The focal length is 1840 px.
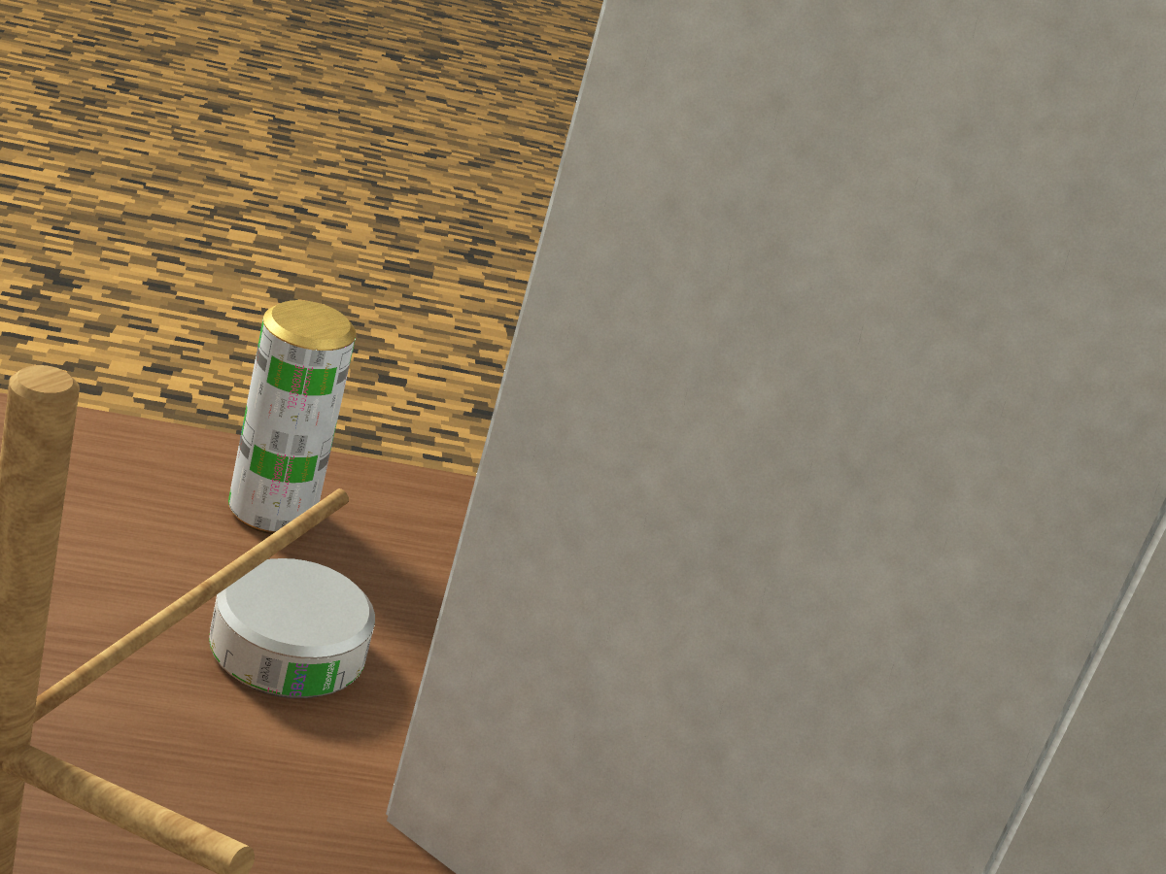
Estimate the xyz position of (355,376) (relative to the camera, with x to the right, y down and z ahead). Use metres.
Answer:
(-0.373, -0.099, 3.008)

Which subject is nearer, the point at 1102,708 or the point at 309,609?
the point at 1102,708

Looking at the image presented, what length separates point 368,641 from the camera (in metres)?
0.982

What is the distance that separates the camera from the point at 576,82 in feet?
14.961

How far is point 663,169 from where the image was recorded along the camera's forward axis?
0.708m

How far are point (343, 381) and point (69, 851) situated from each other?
325 millimetres

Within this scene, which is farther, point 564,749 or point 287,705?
point 287,705

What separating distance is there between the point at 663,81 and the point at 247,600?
0.408m

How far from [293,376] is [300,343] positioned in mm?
21

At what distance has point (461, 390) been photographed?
10.030ft

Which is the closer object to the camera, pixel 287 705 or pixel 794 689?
pixel 794 689

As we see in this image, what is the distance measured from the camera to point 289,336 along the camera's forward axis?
1.024 metres

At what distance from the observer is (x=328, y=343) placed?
1029mm

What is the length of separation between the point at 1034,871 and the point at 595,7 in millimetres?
4670

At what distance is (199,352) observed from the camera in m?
2.947

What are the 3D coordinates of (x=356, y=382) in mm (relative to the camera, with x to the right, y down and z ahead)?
(-369, -89, 2993)

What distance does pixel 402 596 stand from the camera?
42.11 inches

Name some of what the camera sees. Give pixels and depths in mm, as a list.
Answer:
- can [292, 629]: 959 mm
